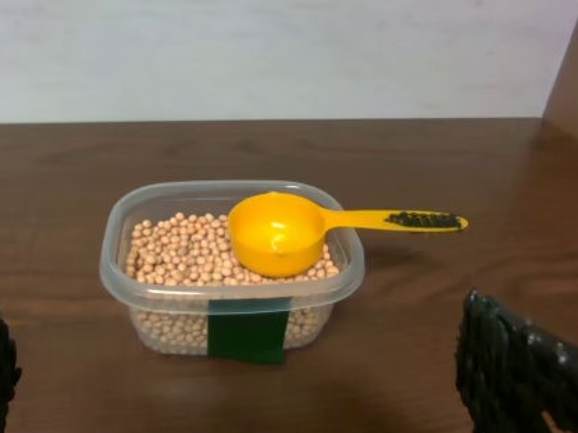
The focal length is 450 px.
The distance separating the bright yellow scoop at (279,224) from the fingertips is 0.220 meters.
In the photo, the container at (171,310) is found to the left of the gripper.
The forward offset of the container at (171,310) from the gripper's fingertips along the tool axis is 0.119 meters.
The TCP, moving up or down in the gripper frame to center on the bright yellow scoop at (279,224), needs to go 0.081 meters down.
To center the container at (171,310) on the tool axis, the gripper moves 0.029 meters left and 0.088 meters down.
